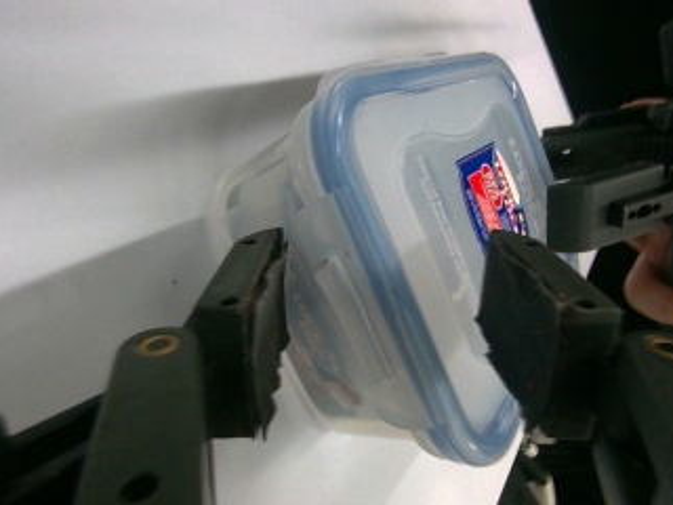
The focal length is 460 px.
(1) how about the point at (x=503, y=405), is it farther than 5 cm from the camera
Solution: yes
(2) Where along the depth axis is the point at (x=390, y=110), counting from the camera?
Solution: roughly 10.1 cm
(3) I'd like to know which is nearer the camera: the container seen at (x=402, y=190) or the point at (x=299, y=480).
Solution: the container seen at (x=402, y=190)
(4) For this image, determine the depth of the point at (x=274, y=251).
Solution: roughly 8.6 cm
(5) depth of the point at (x=335, y=95)
Solution: roughly 8.8 cm
(6) camera to the point at (x=91, y=160) distance pls
Solution: roughly 10.2 cm
(7) Quick one: depth of the point at (x=91, y=388)?
Solution: roughly 9.2 cm
(8) What's the spatial distance between the container seen at (x=402, y=190) and the point at (x=390, y=110)?
Solution: roughly 1.9 cm
